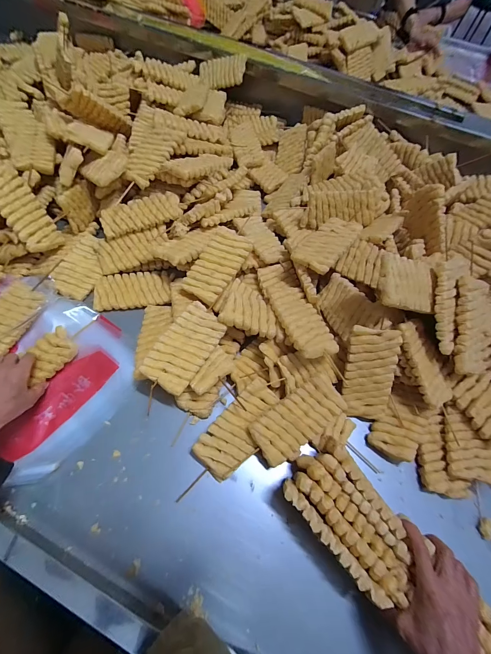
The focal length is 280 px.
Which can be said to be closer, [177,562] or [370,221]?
[177,562]

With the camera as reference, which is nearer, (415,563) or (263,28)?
(415,563)

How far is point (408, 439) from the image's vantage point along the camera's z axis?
1.462 ft

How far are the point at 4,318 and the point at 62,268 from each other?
0.135 meters

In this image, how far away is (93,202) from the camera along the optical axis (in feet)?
2.045

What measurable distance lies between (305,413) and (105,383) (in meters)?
0.341

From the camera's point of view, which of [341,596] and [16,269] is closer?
[341,596]

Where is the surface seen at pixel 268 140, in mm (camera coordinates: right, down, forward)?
(66, -538, 799)

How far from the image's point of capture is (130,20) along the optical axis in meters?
0.913

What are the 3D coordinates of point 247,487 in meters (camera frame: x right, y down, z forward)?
(0.002, 0.243, 0.421)

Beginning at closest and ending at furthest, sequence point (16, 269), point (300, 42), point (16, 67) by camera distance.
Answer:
point (16, 269) → point (16, 67) → point (300, 42)

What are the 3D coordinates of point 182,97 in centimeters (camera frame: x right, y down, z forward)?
(-16.7, -61.3, 73.9)

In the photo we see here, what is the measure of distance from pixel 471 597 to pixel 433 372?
276 mm

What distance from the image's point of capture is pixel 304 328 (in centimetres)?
44.8

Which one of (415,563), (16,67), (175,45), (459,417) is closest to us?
(415,563)

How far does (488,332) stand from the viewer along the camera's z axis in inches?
18.53

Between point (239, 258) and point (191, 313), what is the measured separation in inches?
5.71

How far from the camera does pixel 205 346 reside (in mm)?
464

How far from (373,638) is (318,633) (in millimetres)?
79

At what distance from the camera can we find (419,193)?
0.551 meters

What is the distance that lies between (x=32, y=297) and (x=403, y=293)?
62.1 cm

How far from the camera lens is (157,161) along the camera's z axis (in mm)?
577

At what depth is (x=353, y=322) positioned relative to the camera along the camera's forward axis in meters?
0.478
